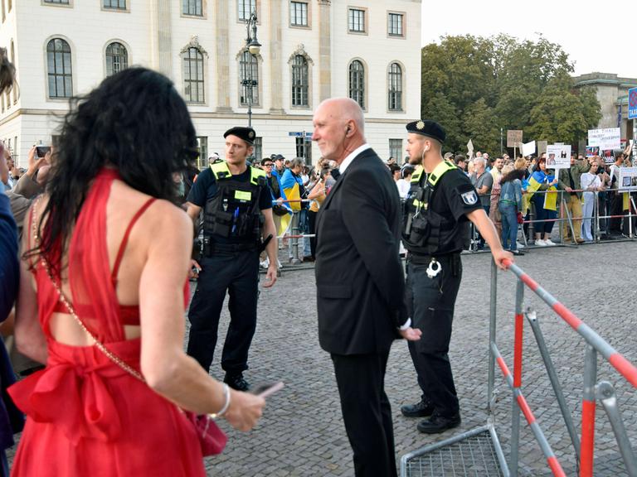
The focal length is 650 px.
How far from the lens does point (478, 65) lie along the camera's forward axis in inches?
2346

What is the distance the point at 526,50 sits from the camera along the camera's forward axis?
5719cm

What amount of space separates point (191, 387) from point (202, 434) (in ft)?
1.15

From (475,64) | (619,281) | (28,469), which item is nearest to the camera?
(28,469)

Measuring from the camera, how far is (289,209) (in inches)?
510

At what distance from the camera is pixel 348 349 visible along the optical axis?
3156mm

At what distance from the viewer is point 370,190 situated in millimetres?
3115

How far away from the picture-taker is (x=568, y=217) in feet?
50.3

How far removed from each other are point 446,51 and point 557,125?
465 inches

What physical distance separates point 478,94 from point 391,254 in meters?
59.0

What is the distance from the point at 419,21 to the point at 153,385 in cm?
5351

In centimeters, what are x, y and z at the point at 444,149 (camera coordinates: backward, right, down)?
(-6078, 1176, -829)

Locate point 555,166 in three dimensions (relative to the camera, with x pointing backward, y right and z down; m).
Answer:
(-15.35, 5.56, -1.68)

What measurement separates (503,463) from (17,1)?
42608 mm

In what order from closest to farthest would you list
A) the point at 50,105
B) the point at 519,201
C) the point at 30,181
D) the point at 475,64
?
1. the point at 30,181
2. the point at 519,201
3. the point at 50,105
4. the point at 475,64

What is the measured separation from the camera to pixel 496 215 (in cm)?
1442

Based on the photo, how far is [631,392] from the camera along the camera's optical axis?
201 inches

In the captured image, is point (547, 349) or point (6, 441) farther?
point (547, 349)

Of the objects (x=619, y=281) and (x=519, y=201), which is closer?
(x=619, y=281)

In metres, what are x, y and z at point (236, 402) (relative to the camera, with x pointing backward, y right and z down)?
(-1.83, -0.23, 0.46)

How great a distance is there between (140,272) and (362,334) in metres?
1.60

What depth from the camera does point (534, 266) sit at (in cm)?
1232

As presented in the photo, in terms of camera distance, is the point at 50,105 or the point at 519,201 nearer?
the point at 519,201
